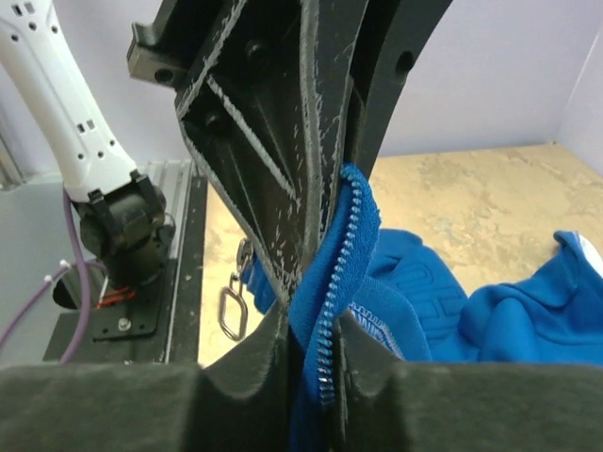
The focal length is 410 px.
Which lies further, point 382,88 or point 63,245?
point 63,245

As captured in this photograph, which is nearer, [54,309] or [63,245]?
[54,309]

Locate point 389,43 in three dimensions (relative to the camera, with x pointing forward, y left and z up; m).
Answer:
(0.118, -0.026, 0.053)

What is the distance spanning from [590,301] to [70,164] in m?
0.555

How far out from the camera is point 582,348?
0.381 metres

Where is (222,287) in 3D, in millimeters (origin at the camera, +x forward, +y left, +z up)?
(537, 102, -81)

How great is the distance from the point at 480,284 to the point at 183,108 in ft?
1.577

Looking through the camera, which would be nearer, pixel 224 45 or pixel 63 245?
pixel 224 45

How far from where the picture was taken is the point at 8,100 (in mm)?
693

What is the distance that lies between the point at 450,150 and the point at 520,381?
0.865 m

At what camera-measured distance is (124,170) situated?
448 millimetres

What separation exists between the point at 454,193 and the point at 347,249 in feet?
2.080

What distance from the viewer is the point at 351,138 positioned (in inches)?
4.75

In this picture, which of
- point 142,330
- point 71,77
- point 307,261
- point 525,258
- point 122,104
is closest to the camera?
point 307,261

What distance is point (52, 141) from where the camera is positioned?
411 millimetres

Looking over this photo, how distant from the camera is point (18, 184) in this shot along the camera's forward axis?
0.754m

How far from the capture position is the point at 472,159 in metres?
0.777

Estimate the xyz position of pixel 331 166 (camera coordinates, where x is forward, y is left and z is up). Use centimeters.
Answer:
(11.4, -0.8, 1.7)

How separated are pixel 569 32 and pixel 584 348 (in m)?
0.609

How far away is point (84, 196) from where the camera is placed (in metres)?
0.426

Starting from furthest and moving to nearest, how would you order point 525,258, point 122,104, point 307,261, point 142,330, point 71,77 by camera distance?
point 122,104, point 525,258, point 142,330, point 71,77, point 307,261

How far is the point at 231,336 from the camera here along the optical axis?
467mm

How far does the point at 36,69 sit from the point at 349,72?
0.382 metres
